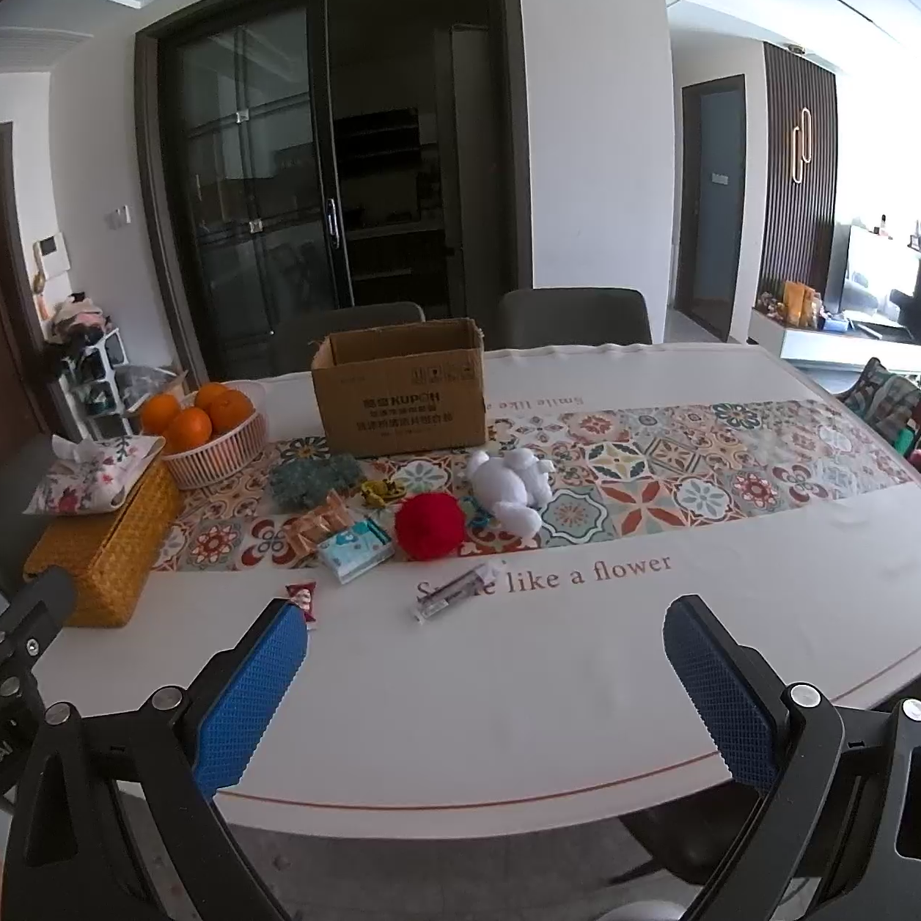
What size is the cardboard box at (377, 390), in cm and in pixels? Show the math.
Real span ≈ 22.7 cm
Edges: (316, 396), (483, 381)
Apparent span = √((483 − 316)² + (396 − 381)²) = 168 px
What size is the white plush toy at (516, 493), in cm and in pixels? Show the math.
Real span ≈ 9.3 cm
Edges: (473, 490), (552, 496)
Apparent span = √((552 − 473)² + (496 − 490)²) = 79 px
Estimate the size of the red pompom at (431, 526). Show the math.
Real span ≈ 7.4 cm
Edges: (394, 526), (464, 526)
Apparent span = 464 − 394 = 70 px
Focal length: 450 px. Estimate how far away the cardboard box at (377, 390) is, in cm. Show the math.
Distance = focal length × real span / apparent span = 450 × 22.7 / 168 = 60.8 cm
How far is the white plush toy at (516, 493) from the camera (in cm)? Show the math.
Distance = focal length × real span / apparent span = 450 × 9.3 / 79 = 53.0 cm
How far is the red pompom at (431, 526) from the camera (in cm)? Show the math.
Distance = focal length × real span / apparent span = 450 × 7.4 / 70 = 47.6 cm
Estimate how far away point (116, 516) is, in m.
0.419
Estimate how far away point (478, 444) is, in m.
0.659
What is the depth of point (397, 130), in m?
1.520
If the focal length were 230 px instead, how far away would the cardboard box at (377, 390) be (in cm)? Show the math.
Distance = focal length × real span / apparent span = 230 × 22.7 / 168 = 31.1 cm
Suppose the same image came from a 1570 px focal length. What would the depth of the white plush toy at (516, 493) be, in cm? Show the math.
Distance = focal length × real span / apparent span = 1570 × 9.3 / 79 = 184.8 cm
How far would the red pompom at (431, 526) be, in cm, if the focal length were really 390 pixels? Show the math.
Distance = focal length × real span / apparent span = 390 × 7.4 / 70 = 41.2 cm
